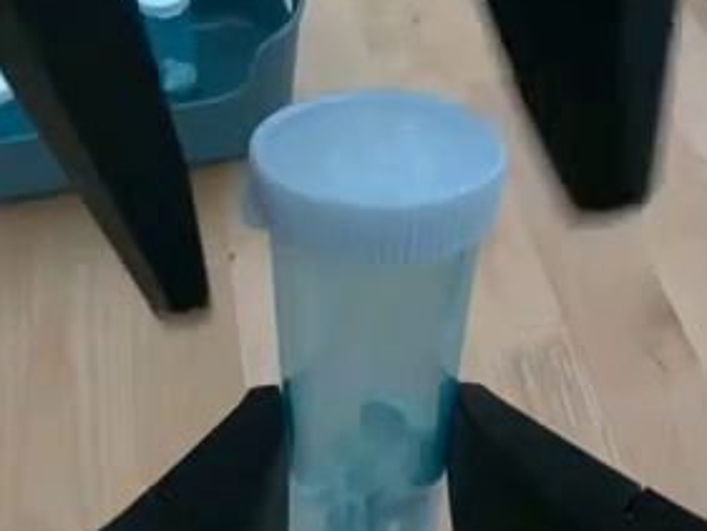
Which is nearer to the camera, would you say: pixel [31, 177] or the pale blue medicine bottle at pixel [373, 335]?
The pale blue medicine bottle at pixel [373, 335] is nearer.

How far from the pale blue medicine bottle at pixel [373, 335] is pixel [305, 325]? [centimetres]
That's roughly 0.7 cm.

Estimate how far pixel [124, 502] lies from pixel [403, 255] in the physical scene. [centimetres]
Roughly 26.5 cm in a straight line.

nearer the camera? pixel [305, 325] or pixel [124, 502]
The nearer one is pixel [305, 325].

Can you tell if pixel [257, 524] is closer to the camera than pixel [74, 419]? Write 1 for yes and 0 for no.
1

